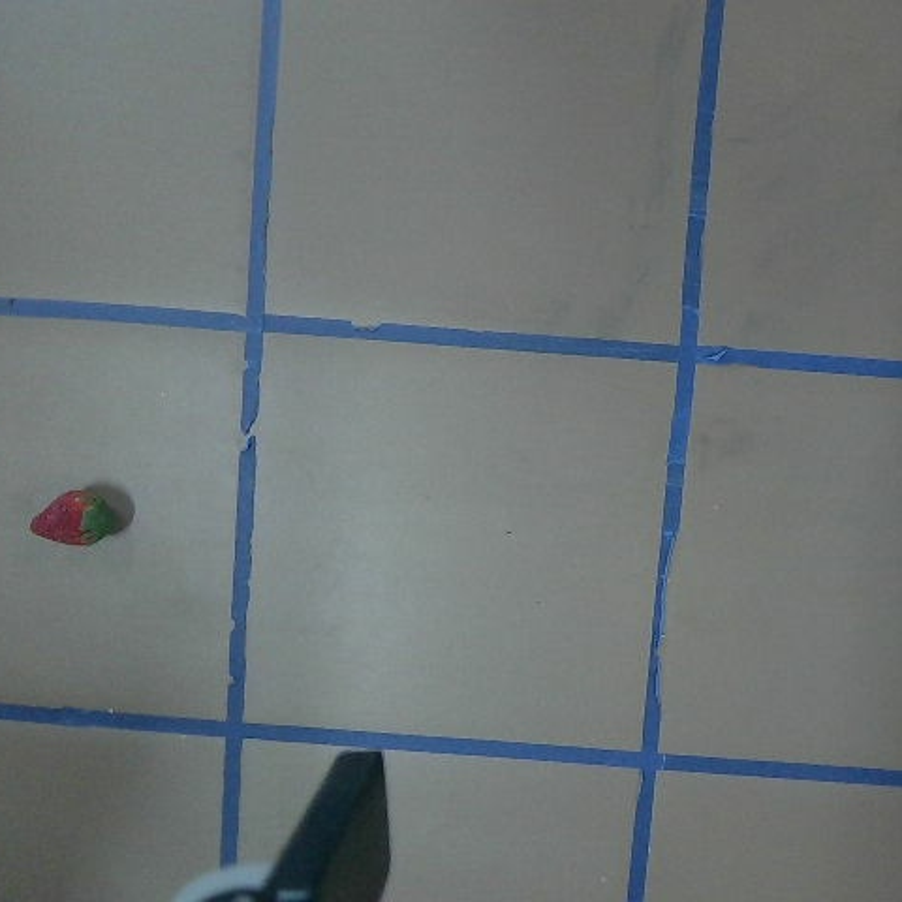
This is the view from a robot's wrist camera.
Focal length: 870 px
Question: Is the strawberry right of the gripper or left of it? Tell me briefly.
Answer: Hmm, left.

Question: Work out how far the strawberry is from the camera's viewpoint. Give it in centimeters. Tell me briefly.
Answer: Looks like 46.9 cm.

